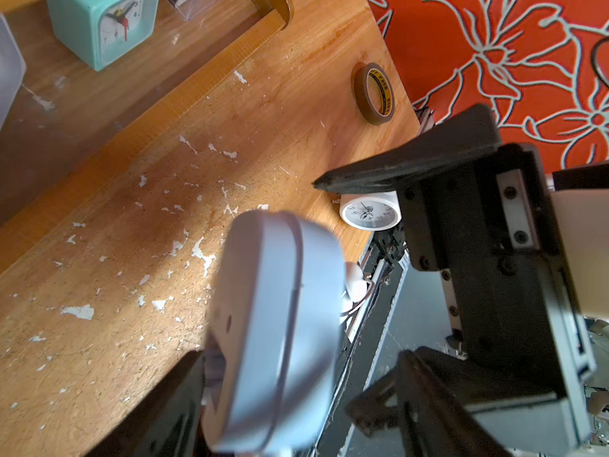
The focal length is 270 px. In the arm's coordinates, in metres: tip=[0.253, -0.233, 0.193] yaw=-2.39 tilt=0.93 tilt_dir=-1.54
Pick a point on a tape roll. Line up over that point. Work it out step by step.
Tape roll: at (378, 115)
Going straight down, the gripper lands at: (159, 305)
Gap right in the image ≈ 0.321 m
Gap up in the image ≈ 0.266 m
Image right, in the arm's axes = (cos(yaw), sin(yaw)) = (cos(-2.39), sin(-2.39)) = (-0.731, -0.683)
Image up, in the arm's axes = (-sin(yaw), cos(yaw)) = (0.683, -0.731)
Move = gap right · image right + gap up · image up = 0.321 · (-0.731, -0.683) + 0.266 · (0.683, -0.731) = (-0.053, -0.414) m
Goal = tip + move = (0.253, -0.233) + (-0.053, -0.414) = (0.200, -0.647) m
Distance to move = √((-0.053)² + (-0.414)²) = 0.417 m
Lined up to begin with (within 0.02 m)? 0.417 ≥ 0.02, so no
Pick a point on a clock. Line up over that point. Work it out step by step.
Clock: at (103, 12)
Going straight down, the gripper lands at: (159, 305)
Gap right in the image ≈ -0.064 m
Gap up in the image ≈ 0.169 m
Image right, in the arm's axes = (cos(yaw), sin(yaw)) = (cos(-2.39), sin(-2.39)) = (-0.731, -0.683)
Image up, in the arm's axes = (-sin(yaw), cos(yaw)) = (0.683, -0.731)
Move = gap right · image right + gap up · image up = -0.064 · (-0.731, -0.683) + 0.169 · (0.683, -0.731) = (0.162, -0.080) m
Goal = tip + move = (0.253, -0.233) + (0.162, -0.080) = (0.415, -0.313) m
Distance to move = √(0.162² + (-0.080)²) = 0.181 m
Lined up to begin with (within 0.02 m)? 0.181 ≥ 0.02, so no
